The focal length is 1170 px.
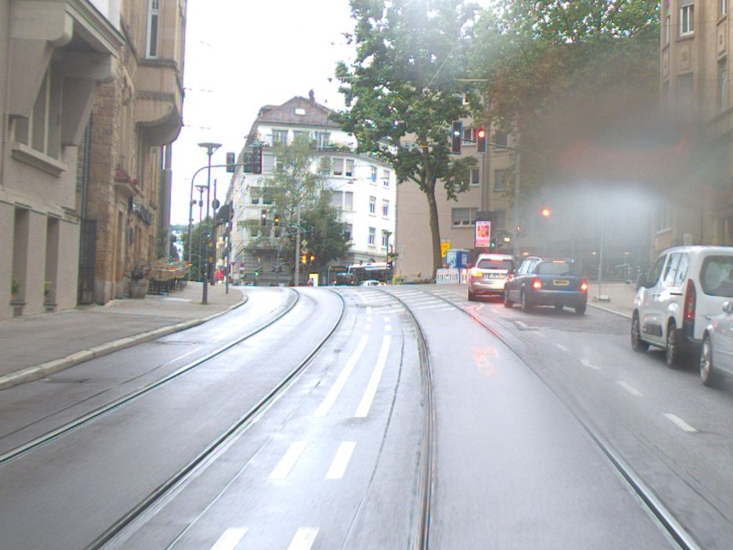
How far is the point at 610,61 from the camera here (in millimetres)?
67675

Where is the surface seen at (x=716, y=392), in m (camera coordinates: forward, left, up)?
(13.33, -4.09, -1.31)

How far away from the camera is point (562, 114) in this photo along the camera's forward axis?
223 feet

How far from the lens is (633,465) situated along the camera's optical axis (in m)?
8.36

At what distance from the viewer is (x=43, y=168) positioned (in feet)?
79.2

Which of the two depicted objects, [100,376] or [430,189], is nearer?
[100,376]

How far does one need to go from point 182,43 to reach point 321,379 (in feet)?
91.1

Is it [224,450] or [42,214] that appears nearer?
[224,450]

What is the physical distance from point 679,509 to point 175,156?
134 ft

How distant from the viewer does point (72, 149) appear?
86.1 feet

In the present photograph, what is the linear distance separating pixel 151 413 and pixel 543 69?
6037cm

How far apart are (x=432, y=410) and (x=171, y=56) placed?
88.0ft

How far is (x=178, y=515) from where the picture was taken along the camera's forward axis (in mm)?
6845

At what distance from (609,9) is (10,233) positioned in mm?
57349

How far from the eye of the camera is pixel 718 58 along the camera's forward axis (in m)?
40.6

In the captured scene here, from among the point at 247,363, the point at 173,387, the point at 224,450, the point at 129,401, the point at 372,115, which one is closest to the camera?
the point at 224,450

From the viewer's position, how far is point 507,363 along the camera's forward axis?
15.8 metres

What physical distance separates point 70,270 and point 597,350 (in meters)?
12.5

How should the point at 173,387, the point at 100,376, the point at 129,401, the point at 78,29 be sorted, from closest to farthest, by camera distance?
the point at 129,401 < the point at 173,387 < the point at 100,376 < the point at 78,29

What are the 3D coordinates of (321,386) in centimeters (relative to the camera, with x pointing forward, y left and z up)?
(1338, 50, -120)

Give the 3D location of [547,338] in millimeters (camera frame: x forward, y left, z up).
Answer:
(20691, -3222, -1087)

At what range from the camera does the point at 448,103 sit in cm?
7780

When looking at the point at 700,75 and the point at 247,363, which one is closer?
the point at 247,363
